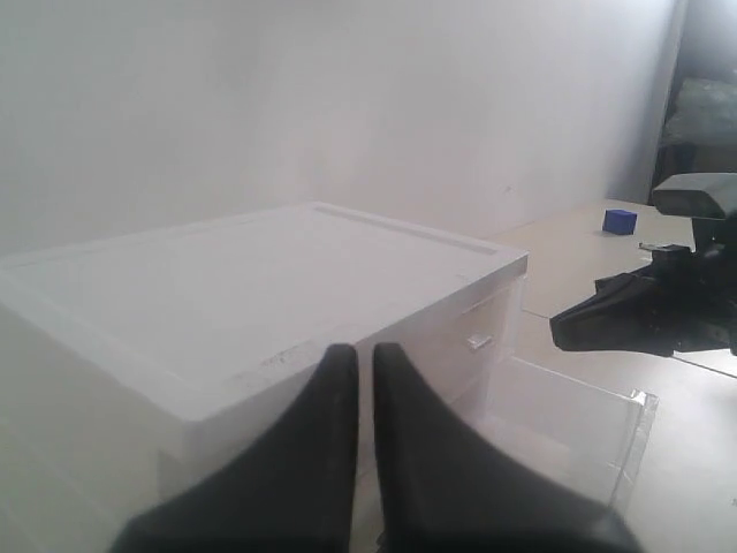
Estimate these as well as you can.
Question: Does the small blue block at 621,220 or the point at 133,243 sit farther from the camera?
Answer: small blue block at 621,220

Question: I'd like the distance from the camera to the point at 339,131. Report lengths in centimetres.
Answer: 80.5

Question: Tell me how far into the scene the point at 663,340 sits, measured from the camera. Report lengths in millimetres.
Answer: 392

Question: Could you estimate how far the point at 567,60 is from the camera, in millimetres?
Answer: 1334

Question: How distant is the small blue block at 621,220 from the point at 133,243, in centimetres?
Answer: 130.0

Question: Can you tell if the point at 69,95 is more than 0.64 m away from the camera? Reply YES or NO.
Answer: NO

